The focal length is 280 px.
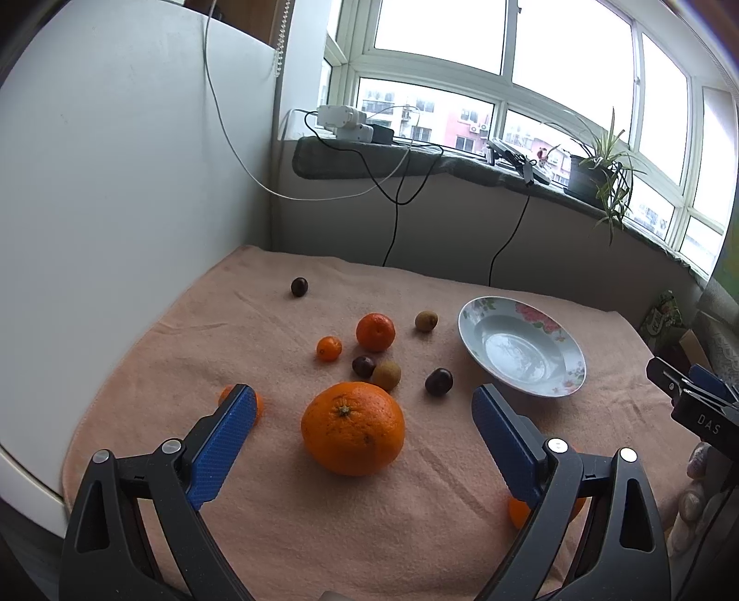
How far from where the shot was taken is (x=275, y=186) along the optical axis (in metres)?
0.547

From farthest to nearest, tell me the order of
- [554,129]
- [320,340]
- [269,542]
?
[554,129], [320,340], [269,542]

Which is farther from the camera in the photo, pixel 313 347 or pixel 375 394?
pixel 313 347

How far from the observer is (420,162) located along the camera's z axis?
1.604 ft

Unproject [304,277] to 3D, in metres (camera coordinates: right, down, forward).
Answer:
(-0.088, -0.045, 0.410)

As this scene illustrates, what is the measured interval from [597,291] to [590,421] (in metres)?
0.551

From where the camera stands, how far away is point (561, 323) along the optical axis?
15.45 inches

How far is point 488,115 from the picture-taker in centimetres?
102.1

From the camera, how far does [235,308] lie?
332mm

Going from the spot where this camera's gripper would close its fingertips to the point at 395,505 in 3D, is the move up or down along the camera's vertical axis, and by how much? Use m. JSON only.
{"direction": "down", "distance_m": 0.105}

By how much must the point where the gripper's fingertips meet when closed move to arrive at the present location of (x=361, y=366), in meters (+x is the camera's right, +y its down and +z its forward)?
(-0.002, 0.022, 0.137)

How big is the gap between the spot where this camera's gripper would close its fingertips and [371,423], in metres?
0.059

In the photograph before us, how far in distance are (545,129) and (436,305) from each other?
1.307 m

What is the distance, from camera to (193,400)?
0.212 m

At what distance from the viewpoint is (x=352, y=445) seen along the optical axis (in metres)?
0.164

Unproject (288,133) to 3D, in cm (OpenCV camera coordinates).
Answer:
(-15.7, -36.2, 49.9)

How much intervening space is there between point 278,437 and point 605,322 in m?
0.597

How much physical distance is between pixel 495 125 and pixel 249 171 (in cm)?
116.8

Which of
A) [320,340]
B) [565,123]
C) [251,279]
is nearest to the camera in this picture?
[320,340]

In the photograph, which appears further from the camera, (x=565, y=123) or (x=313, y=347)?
(x=565, y=123)

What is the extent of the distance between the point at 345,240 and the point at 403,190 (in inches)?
6.33

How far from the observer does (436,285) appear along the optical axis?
439mm

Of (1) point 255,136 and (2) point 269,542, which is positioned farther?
(1) point 255,136

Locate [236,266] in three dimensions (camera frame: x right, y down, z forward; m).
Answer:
(-0.200, -0.064, 0.410)

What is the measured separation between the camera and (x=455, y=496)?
6.76 inches

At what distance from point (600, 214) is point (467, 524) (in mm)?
705

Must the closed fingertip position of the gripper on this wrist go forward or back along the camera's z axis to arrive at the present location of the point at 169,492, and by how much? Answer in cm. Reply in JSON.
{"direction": "back", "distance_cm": 8.4}
